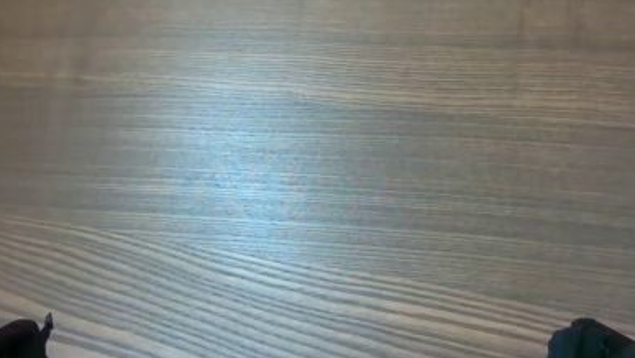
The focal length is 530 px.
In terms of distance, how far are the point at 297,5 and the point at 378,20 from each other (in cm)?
6.9

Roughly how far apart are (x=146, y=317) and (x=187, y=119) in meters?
0.16

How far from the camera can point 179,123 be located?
43.6 centimetres

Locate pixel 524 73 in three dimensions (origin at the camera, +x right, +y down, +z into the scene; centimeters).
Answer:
(14.4, -7.4, 37.1)

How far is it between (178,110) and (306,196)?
0.442ft

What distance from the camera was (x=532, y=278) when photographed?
346 mm

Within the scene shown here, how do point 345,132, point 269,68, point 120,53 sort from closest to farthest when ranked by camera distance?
point 345,132, point 269,68, point 120,53

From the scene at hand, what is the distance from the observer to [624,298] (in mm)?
330

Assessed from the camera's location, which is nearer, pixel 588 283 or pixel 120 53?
pixel 588 283

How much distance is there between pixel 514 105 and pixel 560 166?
0.168 ft

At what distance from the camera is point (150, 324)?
411mm

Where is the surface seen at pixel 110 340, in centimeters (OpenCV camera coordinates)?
(-16.2, 12.6, 41.7)

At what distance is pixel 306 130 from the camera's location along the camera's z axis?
0.41m

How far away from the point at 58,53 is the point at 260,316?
1.014ft

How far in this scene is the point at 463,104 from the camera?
0.38m

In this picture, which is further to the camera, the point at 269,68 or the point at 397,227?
the point at 269,68

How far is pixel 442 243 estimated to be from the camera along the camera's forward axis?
364 millimetres

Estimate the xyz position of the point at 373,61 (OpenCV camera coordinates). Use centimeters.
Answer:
(4.2, -8.9, 40.2)

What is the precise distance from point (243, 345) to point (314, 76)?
0.681 ft

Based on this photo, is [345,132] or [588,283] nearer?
[588,283]

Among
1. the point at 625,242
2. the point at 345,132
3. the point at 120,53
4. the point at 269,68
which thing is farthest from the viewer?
the point at 120,53

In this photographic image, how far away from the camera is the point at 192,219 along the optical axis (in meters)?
0.42

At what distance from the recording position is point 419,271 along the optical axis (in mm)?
365
